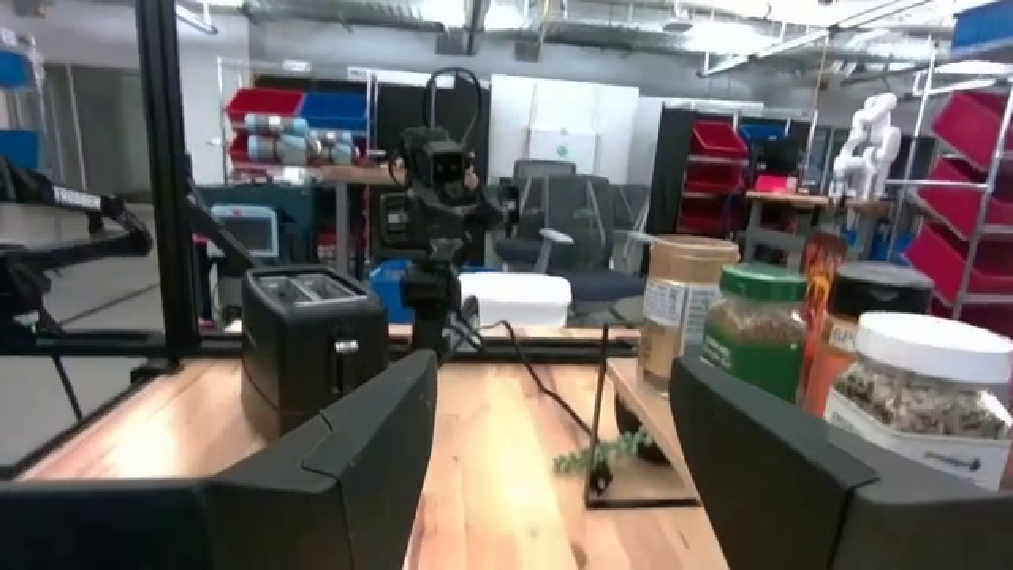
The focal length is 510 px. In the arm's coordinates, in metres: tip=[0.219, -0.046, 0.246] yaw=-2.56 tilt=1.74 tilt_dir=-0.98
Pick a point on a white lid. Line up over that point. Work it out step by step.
White lid: at (937, 347)
Where the gripper would land: below the picture
Offset right in the picture ≈ 0.132 m
Offset up in the picture ≈ 0.058 m
Picture right, in the arm's axes = (cos(yaw), sin(yaw)) = (cos(-2.56), sin(-2.56)) = (-0.836, -0.549)
Picture up, in the arm's axes = (-sin(yaw), cos(yaw)) = (0.549, -0.836)
Move = offset right · picture right + offset up · picture up = 0.132 · (-0.836, -0.549) + 0.058 · (0.549, -0.836) = (-0.079, -0.121) m
Goal = tip + move = (0.219, -0.046) + (-0.079, -0.121) = (0.140, -0.167) m
Length of the move = √((-0.079)² + (-0.121)²) = 0.145 m
Lined up before moving (within 0.02 m)? 0.145 ≥ 0.02, so no
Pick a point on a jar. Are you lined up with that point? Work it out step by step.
Jar: at (754, 331)
Where the gripper would land: below the picture
Offset right in the picture ≈ 0.122 m
Offset up in the picture ≈ 0.159 m
Picture right, in the arm's axes = (cos(yaw), sin(yaw)) = (cos(-2.56), sin(-2.56)) = (-0.836, -0.549)
Picture up, in the arm's axes = (-sin(yaw), cos(yaw)) = (0.549, -0.836)
Move = offset right · picture right + offset up · picture up = 0.122 · (-0.836, -0.549) + 0.159 · (0.549, -0.836) = (-0.015, -0.200) m
Goal = tip + move = (0.219, -0.046) + (-0.015, -0.200) = (0.204, -0.246) m
Length of the move = √((-0.015)² + (-0.200)²) = 0.201 m
Lined up (within 0.02 m)? 0.201 ≥ 0.02, so no
